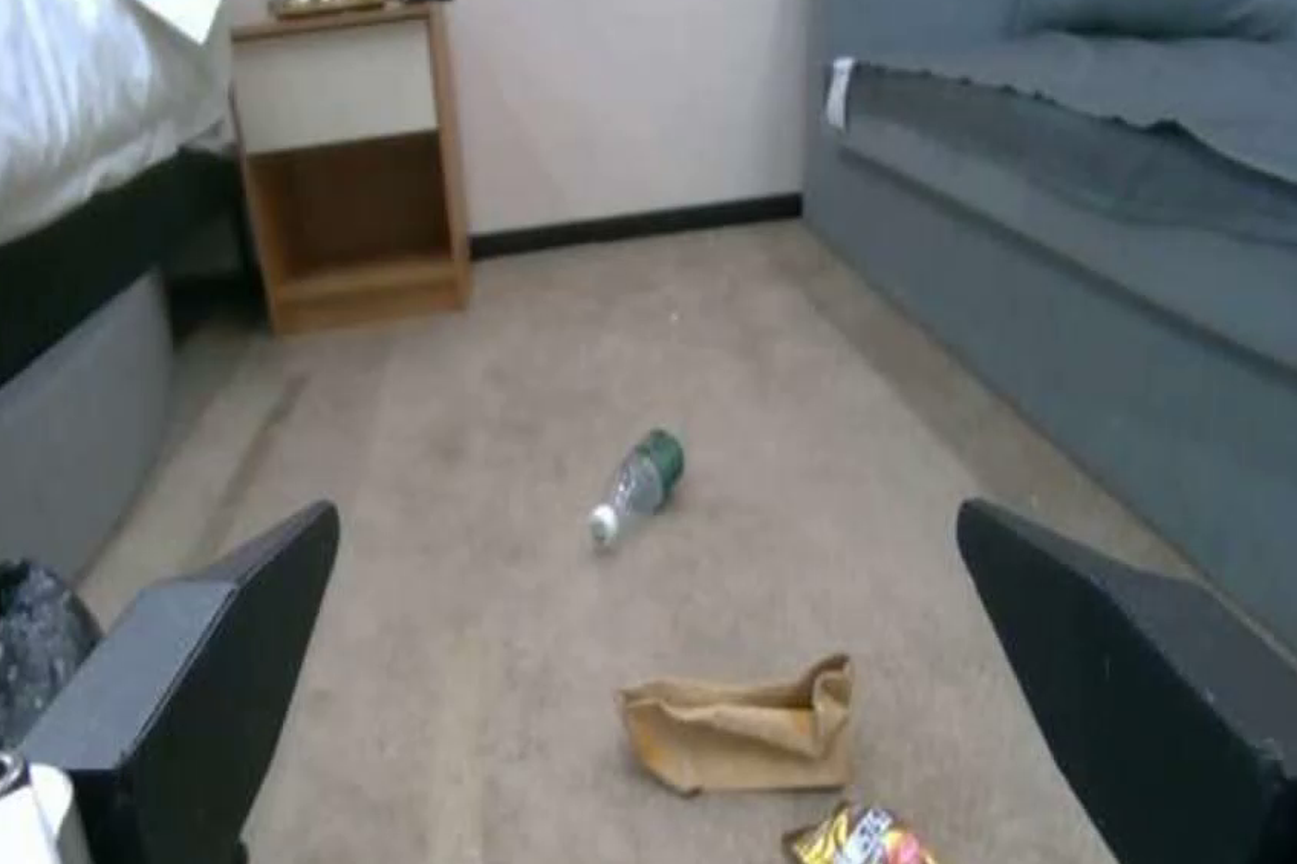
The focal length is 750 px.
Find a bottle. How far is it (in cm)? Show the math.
Location: (646, 482)
Edges: (601, 548), (675, 437)
Size in the image = sqrt((675 - 601)**2 + (548 - 437)**2) = 133 px
True size ~ 14.5 cm
Depth = focal length * true size / size in the image = 750 * 14.5 / 133 = 81.8 cm
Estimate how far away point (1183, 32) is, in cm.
114.7
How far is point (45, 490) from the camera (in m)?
0.86
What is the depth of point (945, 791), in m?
0.56
